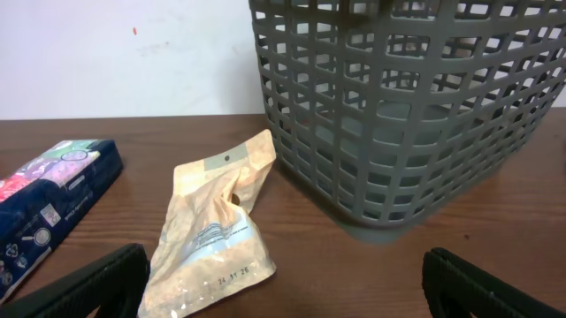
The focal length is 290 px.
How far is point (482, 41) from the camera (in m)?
0.178
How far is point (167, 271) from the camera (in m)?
0.254
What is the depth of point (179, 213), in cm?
33.7
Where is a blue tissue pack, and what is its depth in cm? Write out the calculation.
Pixel: (51, 191)
Opposite edges: (7, 177), (68, 232)
Size in the image = sqrt((68 - 7)**2 + (232 - 177)**2) = 82 px
Actual size ~ 8.6 cm
Depth = focal length * actual size / size in the image = 290 * 8.6 / 82 = 30.4 cm
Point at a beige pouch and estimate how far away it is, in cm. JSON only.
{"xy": [210, 261], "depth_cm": 24.3}
